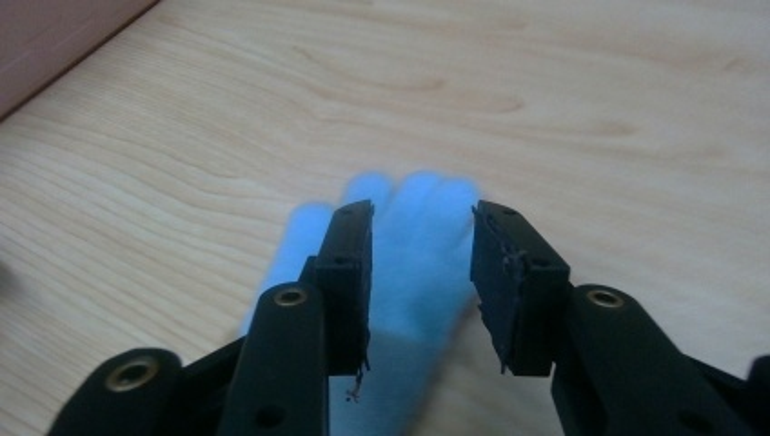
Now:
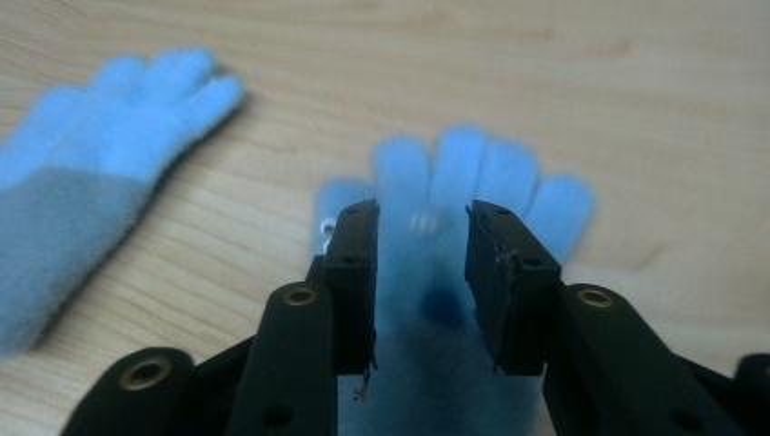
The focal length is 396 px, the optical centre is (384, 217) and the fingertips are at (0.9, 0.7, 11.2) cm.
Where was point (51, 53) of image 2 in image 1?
[289, 158]
